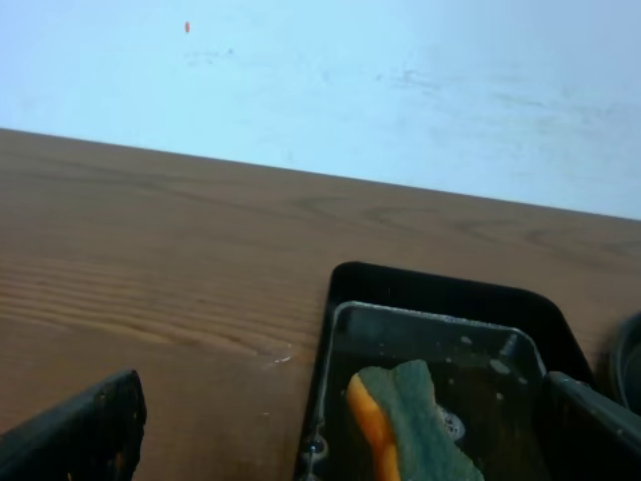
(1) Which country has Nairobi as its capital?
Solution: Kenya
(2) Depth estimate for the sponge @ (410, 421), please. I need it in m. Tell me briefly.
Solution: It's about 0.247 m away.
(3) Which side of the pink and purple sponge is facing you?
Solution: The sponge isn't pink and purple; it is orange and dark green.
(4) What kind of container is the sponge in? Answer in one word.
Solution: Tray
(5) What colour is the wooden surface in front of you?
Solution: The wooden surface is brown.
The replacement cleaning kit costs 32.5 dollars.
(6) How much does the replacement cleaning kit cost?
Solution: 32.5 dollars
